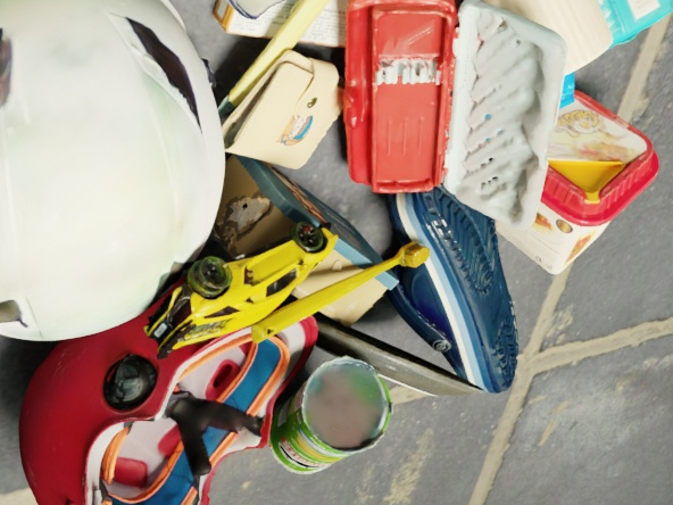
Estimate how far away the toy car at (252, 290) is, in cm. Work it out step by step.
Edges: (149, 319), (326, 256)
Physical size across the view ≈ 12.3 cm
Apparent size = √((326 − 149)² + (319 − 256)²) = 188 px
Focal length ≈ 1040 px
Distance = focal length × physical size ÷ apparent size = 1040 × 12.3 ÷ 188 = 68.0 cm
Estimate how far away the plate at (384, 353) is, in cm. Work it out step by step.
Edges: (315, 318), (477, 392)
Physical size across the view ≈ 14.8 cm
Apparent size = √((477 − 315)² + (392 − 318)²) = 178 px
Distance = focal length × physical size ÷ apparent size = 1040 × 14.8 ÷ 178 = 86.5 cm
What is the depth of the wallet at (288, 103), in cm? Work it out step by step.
Edges: (330, 62), (248, 158)
Physical size across the view ≈ 9.1 cm
Apparent size = √((330 − 248)² + (158 − 62)²) = 126 px
Distance = focal length × physical size ÷ apparent size = 1040 × 9.1 ÷ 126 = 75.1 cm
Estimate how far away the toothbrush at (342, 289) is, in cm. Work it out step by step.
Edges: (251, 332), (427, 247)
Physical size across the view ≈ 14.3 cm
Apparent size = √((427 − 251)² + (332 − 247)²) = 195 px
Distance = focal length × physical size ÷ apparent size = 1040 × 14.3 ÷ 195 = 76.3 cm
